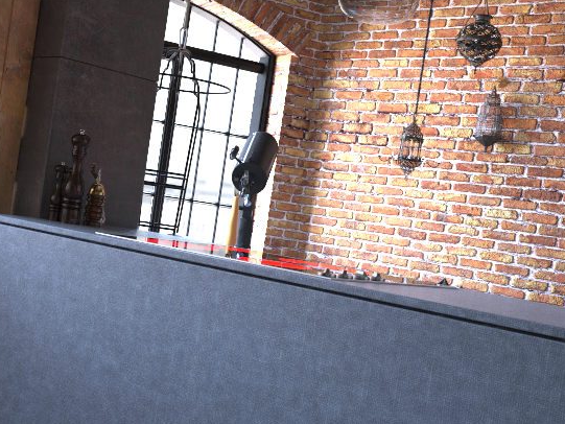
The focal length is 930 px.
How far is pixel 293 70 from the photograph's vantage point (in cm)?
671

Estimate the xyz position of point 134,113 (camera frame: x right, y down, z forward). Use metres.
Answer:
(-0.49, -0.33, 3.05)

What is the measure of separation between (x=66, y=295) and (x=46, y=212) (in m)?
0.55

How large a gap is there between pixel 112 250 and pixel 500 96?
412cm

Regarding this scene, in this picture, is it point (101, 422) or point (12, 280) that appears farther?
point (12, 280)

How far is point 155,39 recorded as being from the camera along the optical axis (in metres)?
3.08

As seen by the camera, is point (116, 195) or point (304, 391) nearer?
point (304, 391)

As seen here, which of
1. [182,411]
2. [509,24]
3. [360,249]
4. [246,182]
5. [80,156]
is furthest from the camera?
[360,249]

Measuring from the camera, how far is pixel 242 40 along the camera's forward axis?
22.2 ft

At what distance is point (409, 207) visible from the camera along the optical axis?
621 cm

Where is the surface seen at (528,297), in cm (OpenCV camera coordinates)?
(145, 50, 562)

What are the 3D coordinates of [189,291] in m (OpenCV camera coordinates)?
(-0.21, 0.18, 2.05)

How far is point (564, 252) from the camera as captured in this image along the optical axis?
551 cm

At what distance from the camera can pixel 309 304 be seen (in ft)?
6.03

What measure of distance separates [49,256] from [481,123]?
12.7ft

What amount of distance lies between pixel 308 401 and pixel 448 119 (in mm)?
4490

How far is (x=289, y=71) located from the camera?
6.70m

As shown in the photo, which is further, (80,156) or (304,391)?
(80,156)

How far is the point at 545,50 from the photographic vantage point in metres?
5.71

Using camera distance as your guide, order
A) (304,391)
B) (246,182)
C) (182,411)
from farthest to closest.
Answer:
(246,182) → (182,411) → (304,391)

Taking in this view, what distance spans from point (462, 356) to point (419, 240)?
4557mm

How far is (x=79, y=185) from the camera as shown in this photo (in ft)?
8.85

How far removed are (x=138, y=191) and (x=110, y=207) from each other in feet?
0.42
